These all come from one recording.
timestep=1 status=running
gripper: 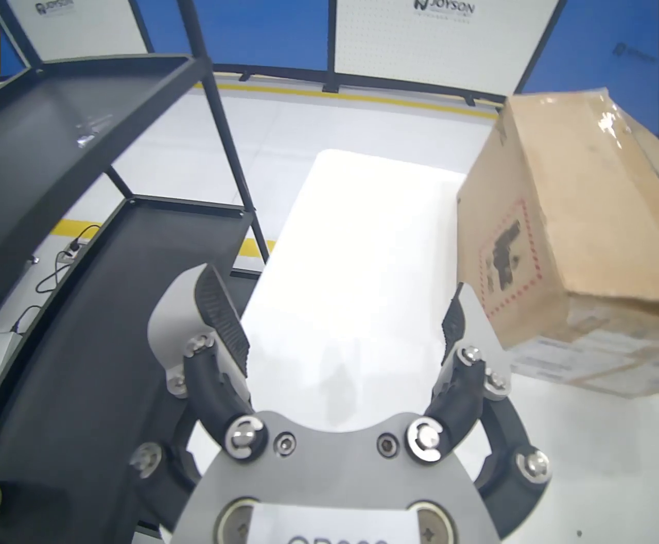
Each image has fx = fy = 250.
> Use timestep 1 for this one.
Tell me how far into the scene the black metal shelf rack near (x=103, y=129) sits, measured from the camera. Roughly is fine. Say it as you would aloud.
Twenty-five centimetres
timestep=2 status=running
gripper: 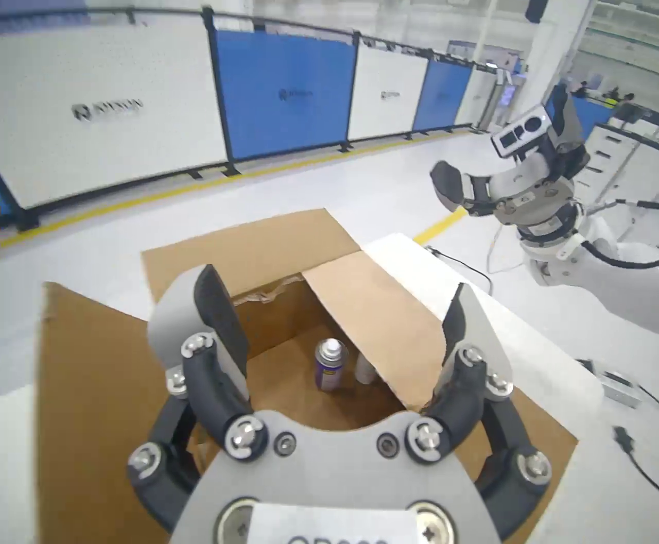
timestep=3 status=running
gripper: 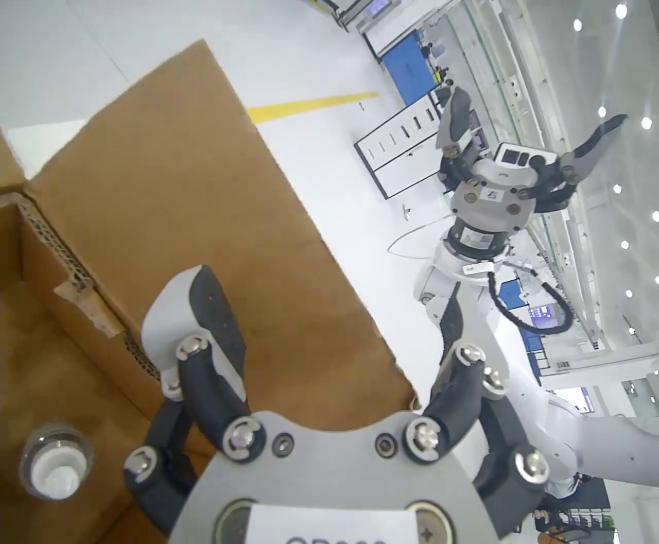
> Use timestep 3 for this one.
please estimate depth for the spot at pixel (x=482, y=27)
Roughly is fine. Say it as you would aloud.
Five hundred six centimetres
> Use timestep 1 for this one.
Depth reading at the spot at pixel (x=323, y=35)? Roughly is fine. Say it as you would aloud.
One hundred sixty-six centimetres
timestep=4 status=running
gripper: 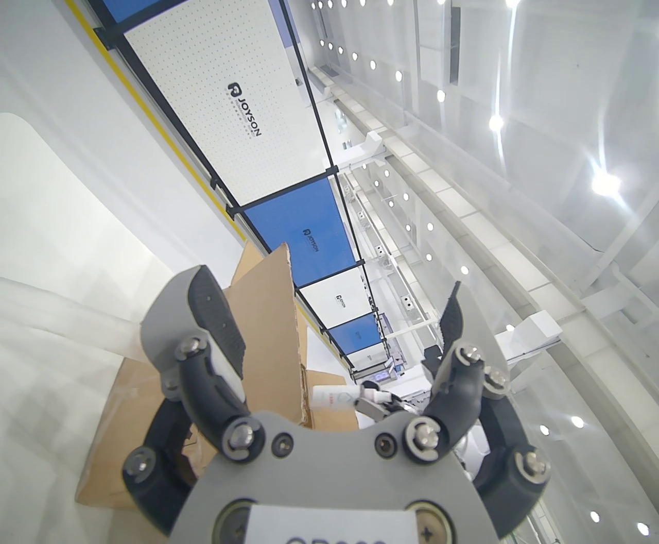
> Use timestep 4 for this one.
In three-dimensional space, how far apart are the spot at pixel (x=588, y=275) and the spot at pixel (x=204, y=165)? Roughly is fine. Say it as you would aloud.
Eight hundred three centimetres
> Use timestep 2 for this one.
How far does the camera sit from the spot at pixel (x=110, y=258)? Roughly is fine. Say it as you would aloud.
One hundred thirty-six centimetres
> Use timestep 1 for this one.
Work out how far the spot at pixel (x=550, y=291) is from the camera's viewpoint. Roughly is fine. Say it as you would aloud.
Seventeen centimetres
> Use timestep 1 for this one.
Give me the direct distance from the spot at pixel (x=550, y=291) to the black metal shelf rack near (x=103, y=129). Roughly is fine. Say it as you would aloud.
Forty-five centimetres
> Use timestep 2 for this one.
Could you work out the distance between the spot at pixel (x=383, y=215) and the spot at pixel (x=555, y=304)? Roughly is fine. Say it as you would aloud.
One hundred thirty centimetres
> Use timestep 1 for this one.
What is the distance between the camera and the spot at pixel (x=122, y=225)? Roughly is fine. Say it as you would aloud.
Sixty-four centimetres
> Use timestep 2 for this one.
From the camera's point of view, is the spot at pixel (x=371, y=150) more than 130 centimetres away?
Yes
